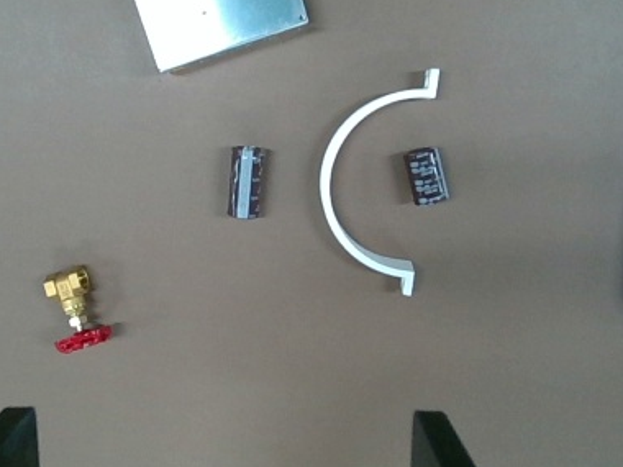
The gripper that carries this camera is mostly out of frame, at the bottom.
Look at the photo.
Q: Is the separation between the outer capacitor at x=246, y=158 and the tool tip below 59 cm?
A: Yes
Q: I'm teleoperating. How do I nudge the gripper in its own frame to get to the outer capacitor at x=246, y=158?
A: Left by 0.5 cm, then up by 6.9 cm, then forward by 39.1 cm
